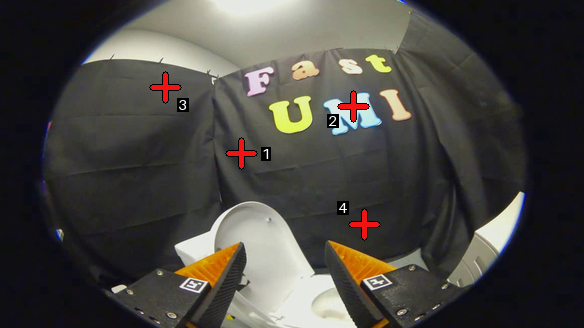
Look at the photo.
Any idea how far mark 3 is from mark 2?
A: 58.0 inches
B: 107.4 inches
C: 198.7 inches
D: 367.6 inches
A
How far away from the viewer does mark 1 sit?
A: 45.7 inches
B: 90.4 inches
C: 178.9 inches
A
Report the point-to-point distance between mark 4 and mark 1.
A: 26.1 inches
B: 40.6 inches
B
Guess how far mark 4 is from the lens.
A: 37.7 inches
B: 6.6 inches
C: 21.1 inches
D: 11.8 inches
A
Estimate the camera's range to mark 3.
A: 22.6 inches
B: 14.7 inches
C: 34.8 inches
C
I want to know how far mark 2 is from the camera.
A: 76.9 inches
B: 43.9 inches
B
